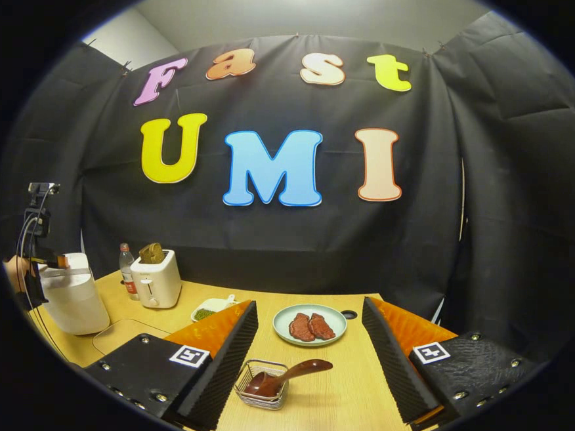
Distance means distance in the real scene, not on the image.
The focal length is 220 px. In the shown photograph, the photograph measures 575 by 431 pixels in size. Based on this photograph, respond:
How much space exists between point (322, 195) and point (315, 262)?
275 millimetres

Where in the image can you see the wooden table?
(346, 393)

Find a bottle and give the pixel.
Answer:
(125, 269)

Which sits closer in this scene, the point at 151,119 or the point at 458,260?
the point at 458,260

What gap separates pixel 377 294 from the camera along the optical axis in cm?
66.4

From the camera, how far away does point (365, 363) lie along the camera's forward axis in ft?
1.085

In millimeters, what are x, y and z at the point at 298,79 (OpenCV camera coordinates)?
(32, -646, 712)

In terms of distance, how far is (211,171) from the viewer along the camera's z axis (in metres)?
0.758

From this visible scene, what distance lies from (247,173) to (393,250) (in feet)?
2.081

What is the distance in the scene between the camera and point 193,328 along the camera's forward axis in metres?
0.096

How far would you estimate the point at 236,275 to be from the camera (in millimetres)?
773

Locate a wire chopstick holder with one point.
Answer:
(260, 387)

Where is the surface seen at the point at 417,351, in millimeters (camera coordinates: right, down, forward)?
(53, 67, 58)

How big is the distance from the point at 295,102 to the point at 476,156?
2.421ft

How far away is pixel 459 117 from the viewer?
0.546 meters

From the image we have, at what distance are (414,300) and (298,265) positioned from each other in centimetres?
51.3

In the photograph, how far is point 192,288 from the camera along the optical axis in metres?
0.731

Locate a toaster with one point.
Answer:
(155,282)

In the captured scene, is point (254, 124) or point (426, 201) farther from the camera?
point (254, 124)

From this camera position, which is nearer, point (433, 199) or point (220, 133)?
point (433, 199)

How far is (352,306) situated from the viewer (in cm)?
60.2
